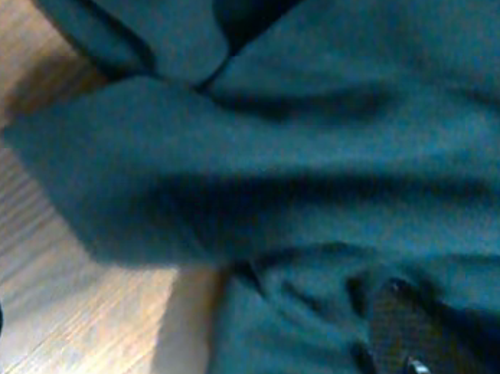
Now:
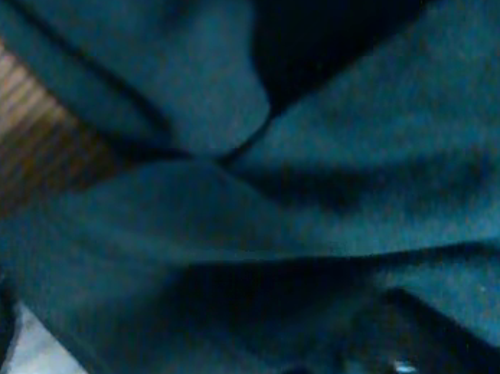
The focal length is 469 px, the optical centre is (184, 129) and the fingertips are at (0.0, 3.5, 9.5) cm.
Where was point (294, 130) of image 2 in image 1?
[246, 64]
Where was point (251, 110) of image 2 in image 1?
[214, 50]
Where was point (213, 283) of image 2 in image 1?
[179, 177]
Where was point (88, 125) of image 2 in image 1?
[94, 63]
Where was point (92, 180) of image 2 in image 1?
[97, 88]
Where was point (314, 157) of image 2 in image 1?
[261, 85]
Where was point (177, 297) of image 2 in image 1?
[151, 187]
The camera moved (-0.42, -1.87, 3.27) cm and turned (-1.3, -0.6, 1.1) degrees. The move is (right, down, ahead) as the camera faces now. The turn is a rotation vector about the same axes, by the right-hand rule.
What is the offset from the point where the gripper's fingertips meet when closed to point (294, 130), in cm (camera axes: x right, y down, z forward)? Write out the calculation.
In image 1: (246, 64)
Lens distortion: small
Corrected for the turn = (246, 64) rotated by (1.3, 0.6, -1.1) degrees = (250, 52)
Shift in y = 52 - 130 = -78 px
Pixels from centre = 52 - 129 = -77 px
Depth = (focal length * move down - pixels from centre * move ahead) / shift = (469 * (-1.87) - (-77) * 3.27) / (-78) = (-877.03 - (-251.79)) / (-78) = -625.24 / (-78) = 8.0 cm
Right of the camera = (x - centre x) * depth / focal length = (294 - 184) * 8.0 / 469 = 1.9 cm
Down from the camera = (y - centre y) * depth / focal length = (130 - 129) * 8.0 / 469 = 0.0 cm
From the fingertips = (right, down, depth) - fingertips = (1.9, 0.0, 8.0) - (0.0, 3.5, 9.5) = (1.9, -3.5, -1.5) cm
Would closing now pinch that exact spot? no
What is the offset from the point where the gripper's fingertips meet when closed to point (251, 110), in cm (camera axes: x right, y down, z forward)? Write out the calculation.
In image 1: (214, 50)
Lens distortion: small
Corrected for the turn = (214, 50) rotated by (1.3, 0.6, -1.1) degrees = (217, 38)
Shift in y = 38 - 110 = -72 px
Pixels from centre = 38 - 129 = -91 px
Depth = (focal length * move down - pixels from centre * move ahead) / shift = (469 * (-1.87) - (-91) * 3.27) / (-72) = (-877.03 - (-297.57)) / (-72) = -579.46 / (-72) = 8.0 cm
Right of the camera = (x - centre x) * depth / focal length = (251 - 184) * 8.0 / 469 = 1.1 cm
Down from the camera = (y - centre y) * depth / focal length = (110 - 129) * 8.0 / 469 = -0.3 cm
From the fingertips = (right, down, depth) - fingertips = (1.1, -0.3, 8.0) - (0.0, 3.5, 9.5) = (1.1, -3.8, -1.5) cm
Would closing now pinch that exact spot? no
